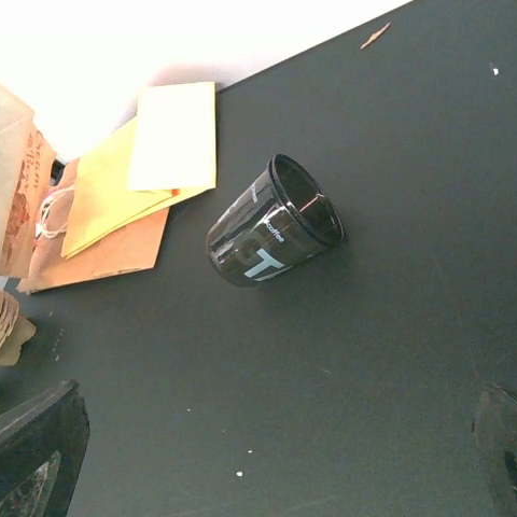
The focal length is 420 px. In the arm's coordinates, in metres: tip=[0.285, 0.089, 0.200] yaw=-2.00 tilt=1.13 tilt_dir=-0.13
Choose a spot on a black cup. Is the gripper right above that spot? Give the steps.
Black cup: pixel (283, 221)
Going straight down, the gripper lands at: (466, 485)
Gap right in the image ≈ -0.072 m
Gap up in the image ≈ 0.171 m
Image right, in the arm's axes = (cos(yaw), sin(yaw)) = (cos(-2.00), sin(-2.00)) = (-0.416, -0.909)
Image up, in the arm's axes = (-sin(yaw), cos(yaw)) = (0.909, -0.416)
Move = gap right · image right + gap up · image up = -0.072 · (-0.416, -0.909) + 0.171 · (0.909, -0.416) = (0.185, -0.006) m
Target = tip + move = (0.285, 0.089) + (0.185, -0.006) = (0.470, 0.083) m
Length of the move = √(0.185² + (-0.006)²) = 0.185 m
Lined up (within 0.02 m)? 0.185 ≥ 0.02, so no
